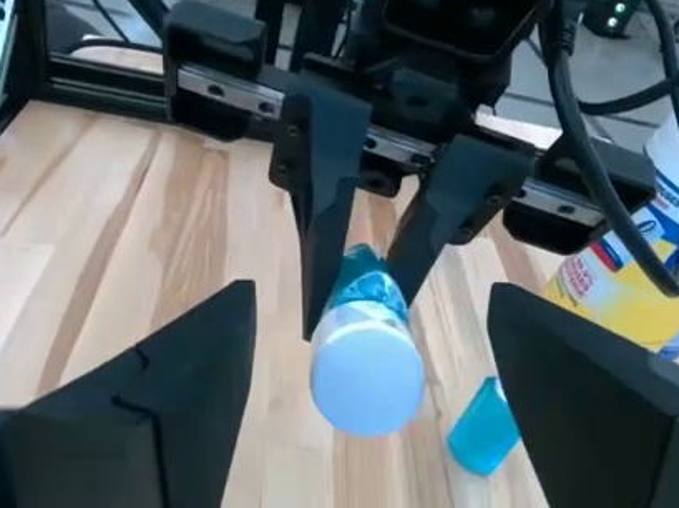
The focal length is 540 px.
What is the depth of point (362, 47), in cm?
19.9
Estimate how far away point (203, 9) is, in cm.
19.1
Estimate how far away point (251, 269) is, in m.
0.454
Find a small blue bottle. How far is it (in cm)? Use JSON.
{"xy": [482, 439], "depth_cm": 34.1}
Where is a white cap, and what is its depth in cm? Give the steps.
Location: (367, 369)
Edge pixels: (367, 302), (367, 435)
Size in the image = 435 - 302 = 133 px
Physical size ≈ 2.7 cm
Depth = focal length · physical size / size in the image = 540 · 2.7 / 133 = 11.0 cm
